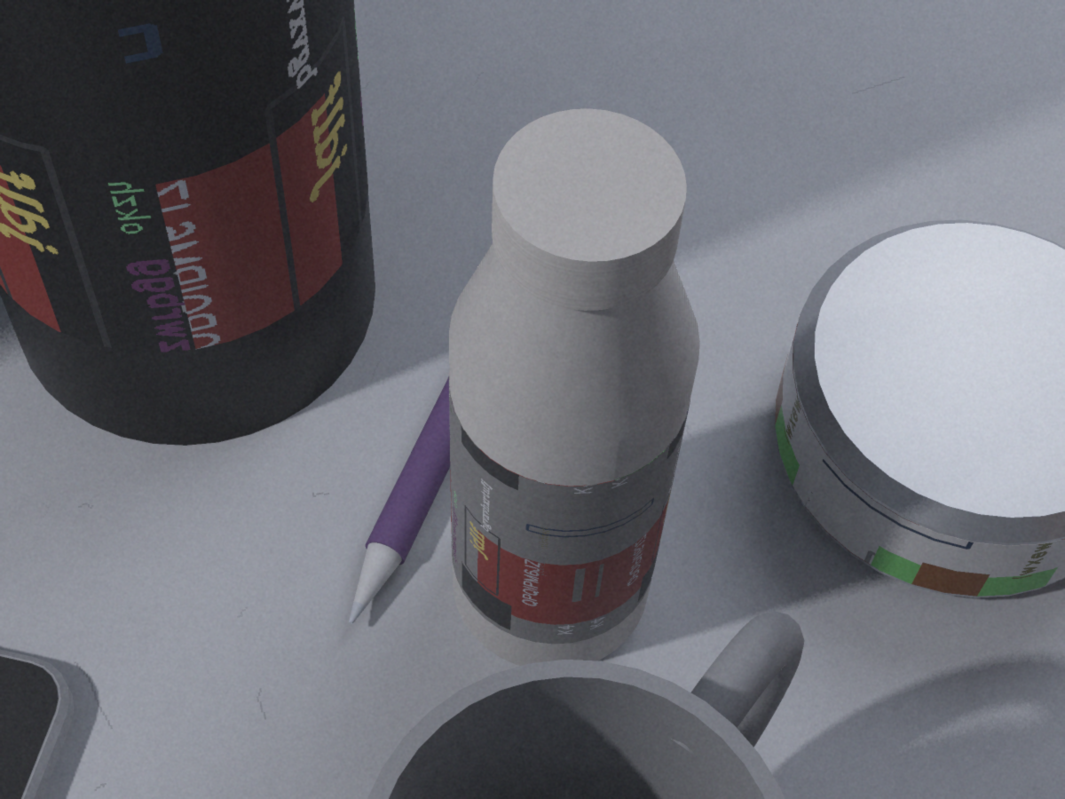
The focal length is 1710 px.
Estimate depth: the bottle @ (569, 389). -> Approximately 28.2 cm.
Is point (691, 591) more remote from the camera than point (174, 175)? -> Yep.
For this image, determine the depth of point (816, 336). -> Approximately 38.0 cm.
